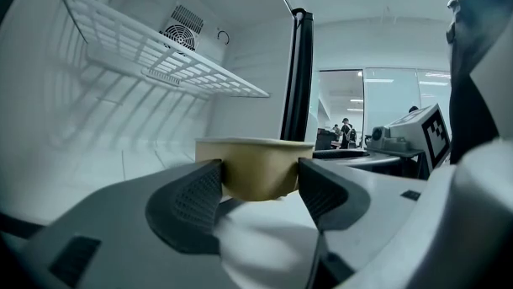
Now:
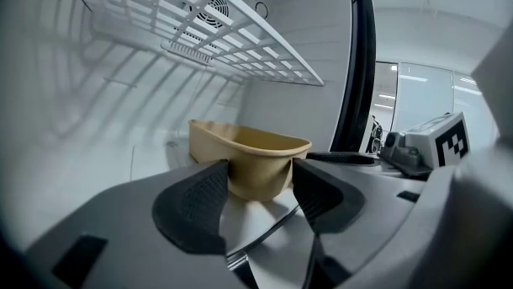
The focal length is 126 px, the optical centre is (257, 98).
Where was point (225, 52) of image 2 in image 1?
[191, 77]
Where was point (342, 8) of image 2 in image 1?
[283, 34]
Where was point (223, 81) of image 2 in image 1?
[191, 98]
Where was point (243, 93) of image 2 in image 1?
[210, 108]
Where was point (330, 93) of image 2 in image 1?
[274, 103]
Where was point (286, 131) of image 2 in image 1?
[244, 136]
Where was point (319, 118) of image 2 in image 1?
[267, 122]
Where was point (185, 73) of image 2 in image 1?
[161, 93]
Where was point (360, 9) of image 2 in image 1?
[301, 32]
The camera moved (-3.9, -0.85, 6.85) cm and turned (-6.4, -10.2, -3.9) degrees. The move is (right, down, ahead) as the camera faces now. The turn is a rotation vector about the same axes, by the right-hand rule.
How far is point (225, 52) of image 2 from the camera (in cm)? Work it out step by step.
Same point in image 1: (191, 77)
Lens distortion: small
With the camera's turn undone = (191, 77) rotated by (6.4, 10.2, 3.9) degrees = (218, 61)
Shift in y = 61 - 52 = 9 px, too small to triangulate
Depth ~ 17.8 cm
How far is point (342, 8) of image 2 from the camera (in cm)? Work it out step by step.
Same point in image 1: (283, 34)
Lens distortion: too large to triangulate
Depth ~ 20.6 cm
